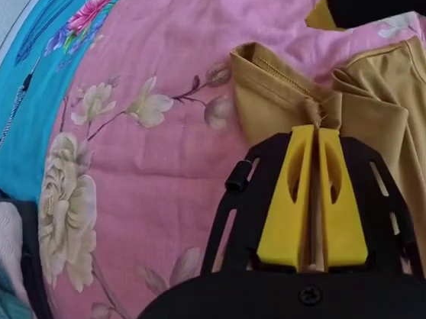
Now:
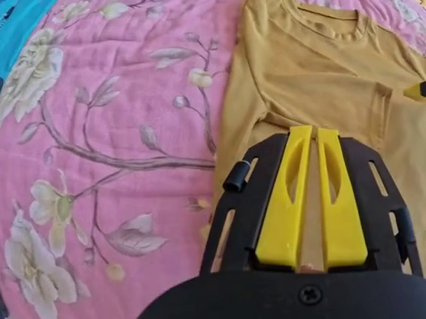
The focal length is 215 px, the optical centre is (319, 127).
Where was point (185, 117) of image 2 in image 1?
hidden
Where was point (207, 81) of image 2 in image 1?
hidden
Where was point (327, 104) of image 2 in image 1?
out of view
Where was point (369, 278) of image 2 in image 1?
on the gripper
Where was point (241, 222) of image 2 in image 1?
on the gripper
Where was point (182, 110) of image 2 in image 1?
hidden
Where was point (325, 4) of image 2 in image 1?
out of view
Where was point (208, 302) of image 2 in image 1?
on the gripper
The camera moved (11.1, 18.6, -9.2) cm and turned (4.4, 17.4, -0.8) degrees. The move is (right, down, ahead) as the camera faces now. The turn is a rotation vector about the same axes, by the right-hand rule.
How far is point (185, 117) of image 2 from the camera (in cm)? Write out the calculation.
In image 1: hidden, so can't triangulate
Depth ≈ 21.6 cm
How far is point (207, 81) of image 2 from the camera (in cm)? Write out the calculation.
In image 1: hidden, so can't triangulate
Depth ≈ 24.7 cm
